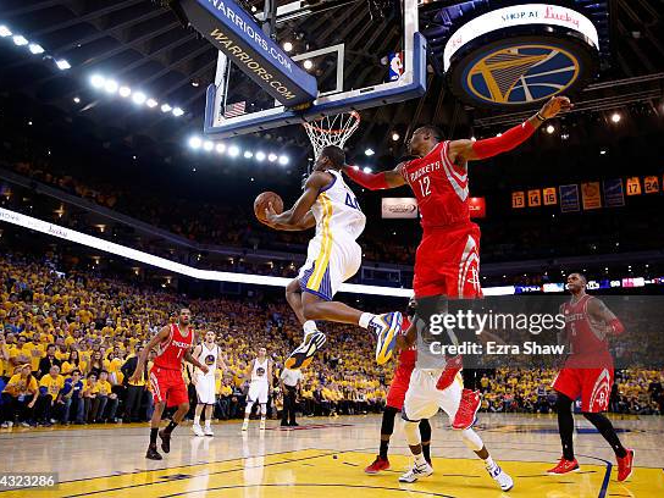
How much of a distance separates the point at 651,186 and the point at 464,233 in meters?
28.2

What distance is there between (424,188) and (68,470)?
4642 millimetres

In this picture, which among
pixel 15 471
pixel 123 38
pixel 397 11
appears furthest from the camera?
pixel 123 38

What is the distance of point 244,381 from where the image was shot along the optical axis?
16865 mm

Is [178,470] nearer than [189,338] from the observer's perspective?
Yes

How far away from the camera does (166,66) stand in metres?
17.7

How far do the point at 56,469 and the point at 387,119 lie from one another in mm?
17980

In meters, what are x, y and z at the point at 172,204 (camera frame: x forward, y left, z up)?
(30.48, 8.73, 2.44)

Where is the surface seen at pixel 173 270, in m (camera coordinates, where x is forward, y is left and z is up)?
(26.35, 7.49, -1.01)

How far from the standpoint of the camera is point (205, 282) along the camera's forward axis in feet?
99.9

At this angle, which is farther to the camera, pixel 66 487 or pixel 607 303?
pixel 607 303

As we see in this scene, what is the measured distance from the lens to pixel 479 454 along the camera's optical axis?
5.15m

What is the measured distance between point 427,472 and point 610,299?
97.2ft

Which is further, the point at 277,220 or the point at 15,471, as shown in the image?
the point at 15,471

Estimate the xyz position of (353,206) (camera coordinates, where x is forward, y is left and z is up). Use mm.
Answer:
(4602, -179, 352)

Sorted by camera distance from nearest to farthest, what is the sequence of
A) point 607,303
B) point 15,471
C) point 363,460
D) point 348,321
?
point 348,321, point 15,471, point 363,460, point 607,303

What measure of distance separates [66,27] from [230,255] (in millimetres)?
15557

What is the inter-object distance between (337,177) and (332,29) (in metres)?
11.2

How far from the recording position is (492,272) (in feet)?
106

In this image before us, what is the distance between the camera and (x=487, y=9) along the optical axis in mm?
9969

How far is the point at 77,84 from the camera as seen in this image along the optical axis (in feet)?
67.1

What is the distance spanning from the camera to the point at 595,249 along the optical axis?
96.3ft

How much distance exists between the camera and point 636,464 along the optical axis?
6833 millimetres
